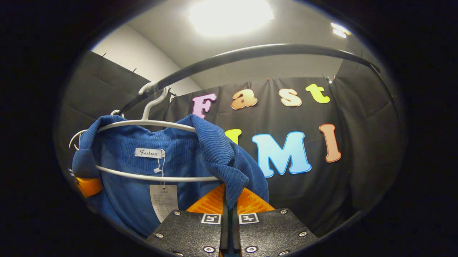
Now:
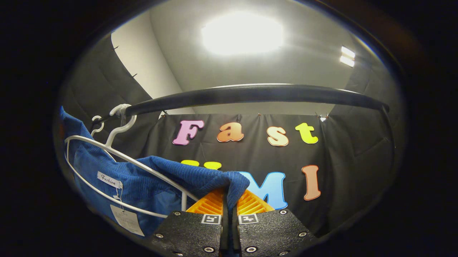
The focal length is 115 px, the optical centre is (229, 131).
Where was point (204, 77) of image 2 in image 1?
[203, 53]
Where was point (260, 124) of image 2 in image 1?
[271, 88]
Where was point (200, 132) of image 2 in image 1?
[214, 104]
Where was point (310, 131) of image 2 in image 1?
[321, 91]
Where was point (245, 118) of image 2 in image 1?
[255, 84]
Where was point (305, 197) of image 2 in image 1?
[327, 159]
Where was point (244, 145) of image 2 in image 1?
[259, 109]
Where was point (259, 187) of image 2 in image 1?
[281, 148]
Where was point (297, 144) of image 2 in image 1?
[310, 103]
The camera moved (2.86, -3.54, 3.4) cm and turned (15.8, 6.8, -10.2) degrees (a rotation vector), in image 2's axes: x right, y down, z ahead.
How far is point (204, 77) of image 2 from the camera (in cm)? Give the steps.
Match in image 1: (203, 53)
Lens distortion: too large to triangulate
Depth by eye ≈ 188.6 cm
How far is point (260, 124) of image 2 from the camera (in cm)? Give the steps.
Match in image 1: (271, 88)
Lens distortion: too large to triangulate
Depth by eye ≈ 103.4 cm
